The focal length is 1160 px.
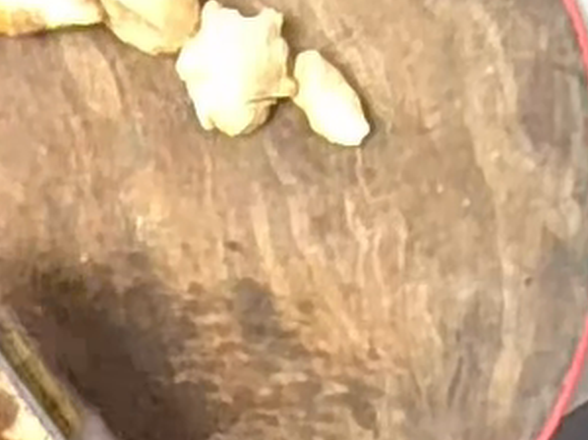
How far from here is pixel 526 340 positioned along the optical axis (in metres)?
0.502

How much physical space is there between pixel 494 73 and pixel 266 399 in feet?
0.567

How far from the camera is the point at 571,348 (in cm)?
50.4

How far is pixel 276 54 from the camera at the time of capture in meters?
0.476

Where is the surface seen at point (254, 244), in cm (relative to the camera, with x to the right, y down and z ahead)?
(-1.7, 1.0, 49.7)

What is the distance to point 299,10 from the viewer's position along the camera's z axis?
506mm

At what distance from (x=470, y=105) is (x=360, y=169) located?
5.6 cm

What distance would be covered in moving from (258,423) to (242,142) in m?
0.120

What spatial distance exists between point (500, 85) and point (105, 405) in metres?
0.220

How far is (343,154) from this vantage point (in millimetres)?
505

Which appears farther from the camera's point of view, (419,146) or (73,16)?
(419,146)

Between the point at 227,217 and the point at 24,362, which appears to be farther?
the point at 227,217

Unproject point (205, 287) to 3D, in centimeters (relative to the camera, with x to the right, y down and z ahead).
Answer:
(-3.8, 2.9, 49.3)

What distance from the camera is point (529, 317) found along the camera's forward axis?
50.4 centimetres

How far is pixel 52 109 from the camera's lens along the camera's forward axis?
1.621 feet

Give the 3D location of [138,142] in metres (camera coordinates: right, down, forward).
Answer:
(-0.067, -0.033, 0.497)

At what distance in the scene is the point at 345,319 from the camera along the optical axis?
0.498m

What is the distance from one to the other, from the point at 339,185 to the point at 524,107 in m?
0.089

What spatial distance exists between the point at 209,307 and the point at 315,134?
0.286 ft

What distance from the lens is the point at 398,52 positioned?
51.2cm
